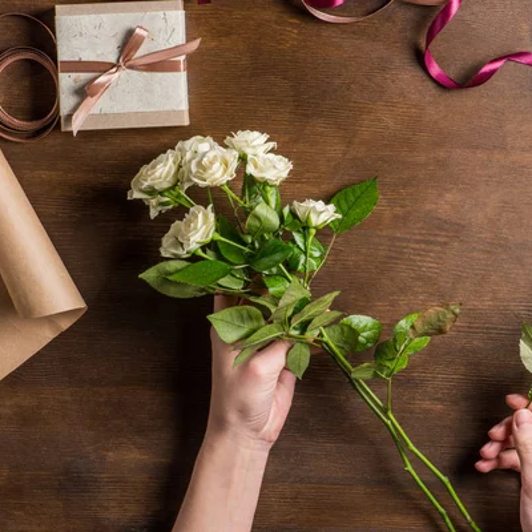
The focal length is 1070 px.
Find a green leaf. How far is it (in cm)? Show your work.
Pixel: (168, 285)
Edge pixels: (145, 270), (205, 294)
Apparent size = √((205 − 145)² + (294 − 270)²) = 65 px
True size ≈ 5.7 cm
Distance = focal length × true size / apparent size = 1070 × 5.7 / 65 = 93.8 cm
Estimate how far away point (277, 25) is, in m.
1.043
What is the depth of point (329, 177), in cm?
104.7
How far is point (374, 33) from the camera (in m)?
1.043
